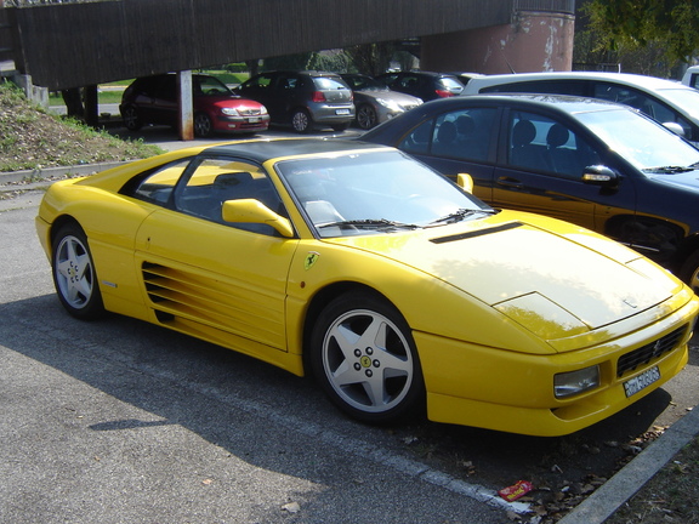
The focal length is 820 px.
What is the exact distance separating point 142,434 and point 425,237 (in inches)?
72.2

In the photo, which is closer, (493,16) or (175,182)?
(175,182)

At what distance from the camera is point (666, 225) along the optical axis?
5984 mm

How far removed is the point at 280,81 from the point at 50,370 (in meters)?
18.7

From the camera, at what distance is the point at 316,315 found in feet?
14.6

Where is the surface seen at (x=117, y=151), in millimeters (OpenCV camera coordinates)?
(-4094, -1957, 14448)

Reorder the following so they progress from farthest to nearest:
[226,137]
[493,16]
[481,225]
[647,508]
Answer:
[493,16], [226,137], [481,225], [647,508]

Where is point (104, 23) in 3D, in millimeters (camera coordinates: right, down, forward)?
(-5138, -5012, 17234)

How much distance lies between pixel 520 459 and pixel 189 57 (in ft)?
54.2

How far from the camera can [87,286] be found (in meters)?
5.84

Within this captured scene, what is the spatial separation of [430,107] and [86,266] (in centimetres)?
342

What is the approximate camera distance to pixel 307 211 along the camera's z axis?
471 cm

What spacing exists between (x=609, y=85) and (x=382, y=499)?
7751 mm

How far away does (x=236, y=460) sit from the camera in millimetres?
3927

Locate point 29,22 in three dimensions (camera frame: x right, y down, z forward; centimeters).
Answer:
(-624, -468, 1603)

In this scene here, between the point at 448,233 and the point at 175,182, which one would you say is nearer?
the point at 448,233

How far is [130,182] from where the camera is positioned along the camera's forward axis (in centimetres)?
579

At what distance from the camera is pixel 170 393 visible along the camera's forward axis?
4.71m

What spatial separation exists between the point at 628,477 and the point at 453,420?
2.68ft

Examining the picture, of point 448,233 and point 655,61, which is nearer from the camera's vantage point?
point 448,233

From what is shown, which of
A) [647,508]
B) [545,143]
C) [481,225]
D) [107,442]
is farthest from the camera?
[545,143]

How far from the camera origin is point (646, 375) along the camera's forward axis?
4.09 metres

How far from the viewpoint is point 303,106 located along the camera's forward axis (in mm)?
21938
